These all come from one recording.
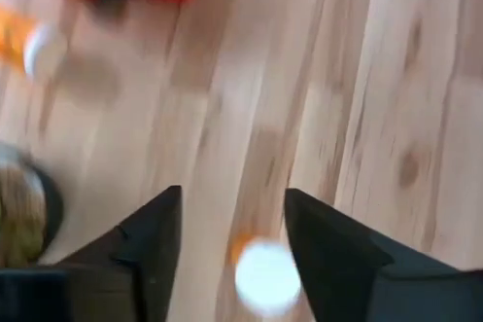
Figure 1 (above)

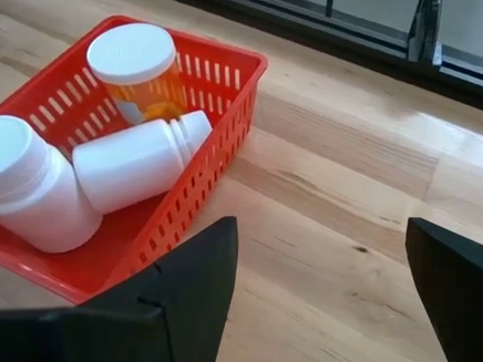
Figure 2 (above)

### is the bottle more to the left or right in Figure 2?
left

